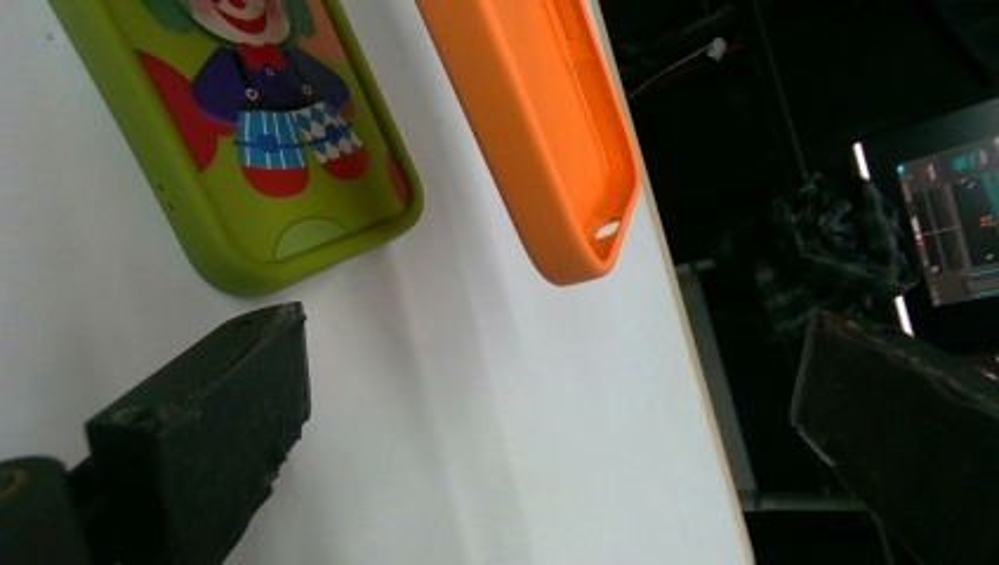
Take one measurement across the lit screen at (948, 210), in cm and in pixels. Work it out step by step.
True span ≈ 31.8 cm
Endpoints: (948, 149), (948, 304)
Apparent span = 304 - 149 = 155 px
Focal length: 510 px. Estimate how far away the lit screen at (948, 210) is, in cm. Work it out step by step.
Depth = focal length × true span / apparent span = 510 × 31.8 / 155 = 104.6 cm
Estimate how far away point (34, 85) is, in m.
0.10
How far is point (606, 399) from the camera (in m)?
0.27
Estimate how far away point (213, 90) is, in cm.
12.1
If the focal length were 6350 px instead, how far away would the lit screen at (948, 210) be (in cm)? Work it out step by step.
Depth = focal length × true span / apparent span = 6350 × 31.8 / 155 = 1302.8 cm
